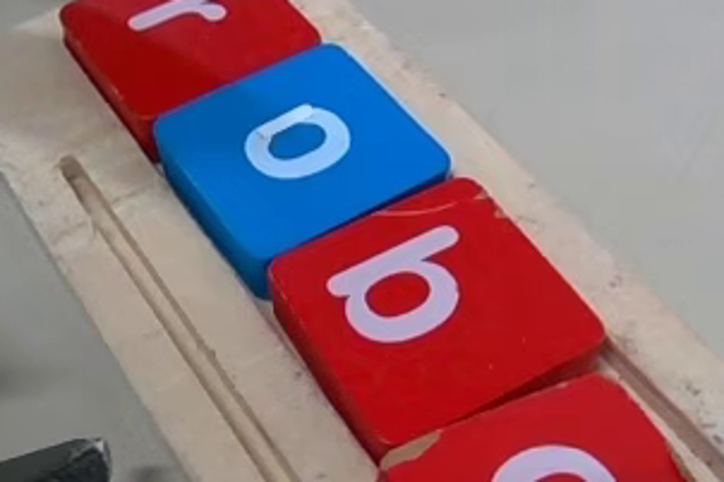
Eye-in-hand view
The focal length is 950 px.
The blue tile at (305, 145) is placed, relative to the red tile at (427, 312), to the left in this shot.
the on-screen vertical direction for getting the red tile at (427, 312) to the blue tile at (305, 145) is up
